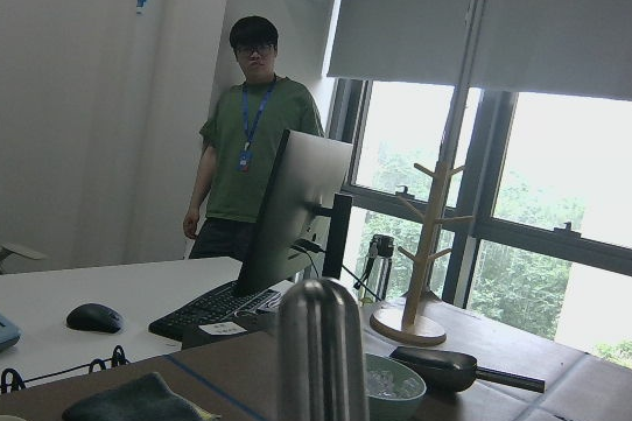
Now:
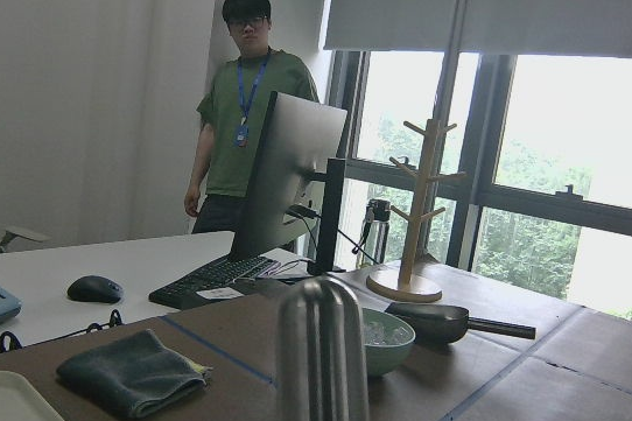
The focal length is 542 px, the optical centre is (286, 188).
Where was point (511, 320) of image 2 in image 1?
[516, 367]
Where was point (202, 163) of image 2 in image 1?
[202, 186]
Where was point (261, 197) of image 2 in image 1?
[269, 233]
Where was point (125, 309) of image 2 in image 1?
[126, 341]
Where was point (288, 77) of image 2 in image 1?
[293, 105]
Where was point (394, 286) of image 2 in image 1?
[398, 326]
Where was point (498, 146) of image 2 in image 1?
[497, 180]
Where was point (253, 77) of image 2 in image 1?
[258, 103]
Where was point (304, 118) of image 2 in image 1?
[314, 154]
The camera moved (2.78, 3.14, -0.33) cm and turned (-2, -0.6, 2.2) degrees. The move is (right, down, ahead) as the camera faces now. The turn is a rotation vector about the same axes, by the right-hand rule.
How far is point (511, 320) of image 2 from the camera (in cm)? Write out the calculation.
Match in image 1: (516, 367)
Lens distortion: small
Without the rotation = (516, 367) rotated by (2, 0.6, -2.2) degrees = (527, 338)
Shift in y = 338 - 320 = 18 px
Pixels from centre = 338 - 188 = 150 px
Depth = (focal length * move down - pixels from centre * move ahead) / shift = (542 * 3.14 - 150 * (-0.33)) / 18 = (1701.88 - (-49.5)) / 18 = 1751.38 / 18 = 97.3 cm
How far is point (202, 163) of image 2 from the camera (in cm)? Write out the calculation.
Match in image 1: (202, 186)
Lens distortion: small
Without the rotation = (202, 186) rotated by (2, 0.6, -2.2) degrees = (207, 170)
Shift in y = 170 - 163 = 7 px, too small to triangulate
Depth ~ 238.6 cm
